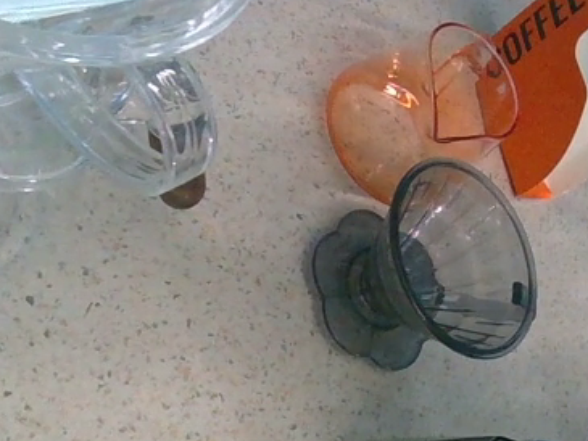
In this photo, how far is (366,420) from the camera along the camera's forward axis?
34.6 cm

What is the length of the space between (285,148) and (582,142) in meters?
0.228

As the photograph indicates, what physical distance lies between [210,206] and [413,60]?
0.189 meters

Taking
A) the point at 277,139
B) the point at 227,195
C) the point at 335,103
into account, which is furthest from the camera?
the point at 335,103

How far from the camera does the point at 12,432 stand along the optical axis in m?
0.249

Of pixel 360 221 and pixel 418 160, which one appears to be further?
pixel 418 160

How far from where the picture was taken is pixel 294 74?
0.404 meters

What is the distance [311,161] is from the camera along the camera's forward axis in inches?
15.28

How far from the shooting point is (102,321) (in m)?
0.284

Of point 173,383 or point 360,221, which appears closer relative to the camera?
point 173,383

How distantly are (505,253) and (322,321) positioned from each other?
4.32 inches

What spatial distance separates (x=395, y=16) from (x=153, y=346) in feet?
1.053

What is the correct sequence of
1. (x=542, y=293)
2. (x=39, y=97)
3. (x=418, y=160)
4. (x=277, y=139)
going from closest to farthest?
1. (x=39, y=97)
2. (x=277, y=139)
3. (x=418, y=160)
4. (x=542, y=293)

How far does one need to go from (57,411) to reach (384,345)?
0.178 meters

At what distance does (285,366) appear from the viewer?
1.080 ft

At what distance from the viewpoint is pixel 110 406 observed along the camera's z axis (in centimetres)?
27.3

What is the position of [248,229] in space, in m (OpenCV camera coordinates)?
(-0.024, 0.005, 0.345)

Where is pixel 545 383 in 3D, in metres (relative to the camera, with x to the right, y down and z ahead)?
(0.184, 0.120, 0.445)

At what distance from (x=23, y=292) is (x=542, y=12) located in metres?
0.399

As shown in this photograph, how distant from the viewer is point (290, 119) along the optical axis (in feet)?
1.280

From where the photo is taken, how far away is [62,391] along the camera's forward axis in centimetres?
26.5

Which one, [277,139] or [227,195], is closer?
[227,195]

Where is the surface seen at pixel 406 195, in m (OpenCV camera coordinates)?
(0.055, -0.012, 0.306)
